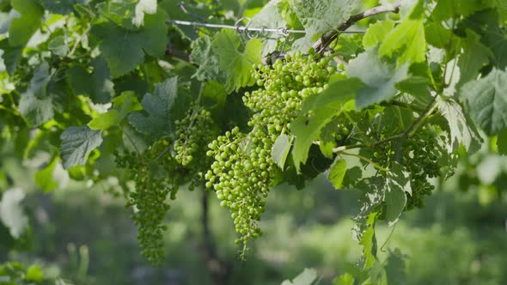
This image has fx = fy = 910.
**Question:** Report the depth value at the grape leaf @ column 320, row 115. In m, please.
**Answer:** Looks like 1.019 m.

